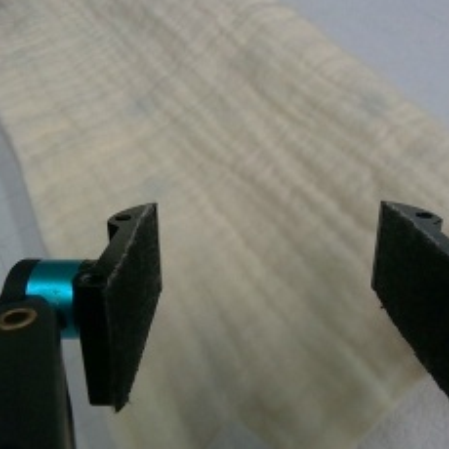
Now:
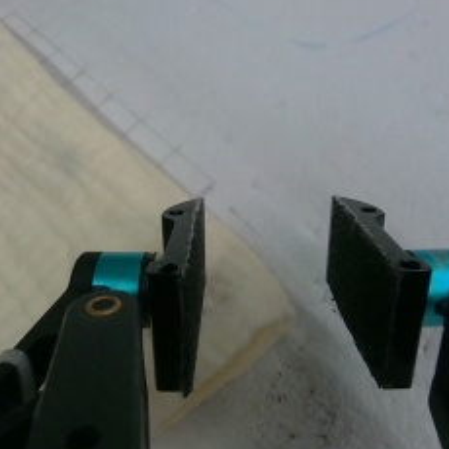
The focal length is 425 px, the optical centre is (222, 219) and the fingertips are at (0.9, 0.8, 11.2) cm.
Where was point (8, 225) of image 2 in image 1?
[308, 153]
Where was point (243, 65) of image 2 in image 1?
out of view
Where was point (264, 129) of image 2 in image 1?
out of view
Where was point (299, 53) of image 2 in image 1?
out of view
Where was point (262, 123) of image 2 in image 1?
out of view
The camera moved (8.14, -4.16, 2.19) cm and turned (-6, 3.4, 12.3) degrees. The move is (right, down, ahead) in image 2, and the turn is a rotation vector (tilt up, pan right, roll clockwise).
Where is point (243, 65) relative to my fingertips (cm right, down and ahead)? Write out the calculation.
In image 1: out of view, so can't triangulate
Depth by eye ≈ 16.2 cm
Right of the camera = (x - centre x) * depth / focal length = (243 - 222) * 16.2 / 425 = 0.8 cm
Down from the camera = (y - centre y) * depth / focal length = (65 - 219) * 16.2 / 425 = -5.9 cm
Offset = (right, down, depth) - fingertips = (0.8, -5.9, 16.2) - (0.9, 0.8, 11.2) = (-0.1, -6.7, 5.0) cm
Between the fingers? no
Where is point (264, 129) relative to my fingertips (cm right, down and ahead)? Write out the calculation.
In image 1: out of view, so can't triangulate
Depth by eye ≈ 14.8 cm
Right of the camera = (x - centre x) * depth / focal length = (264 - 222) * 14.8 / 425 = 1.5 cm
Down from the camera = (y - centre y) * depth / focal length = (129 - 219) * 14.8 / 425 = -3.1 cm
Offset = (right, down, depth) - fingertips = (1.5, -3.1, 14.8) - (0.9, 0.8, 11.2) = (0.6, -3.9, 3.6) cm
Between the fingers? no
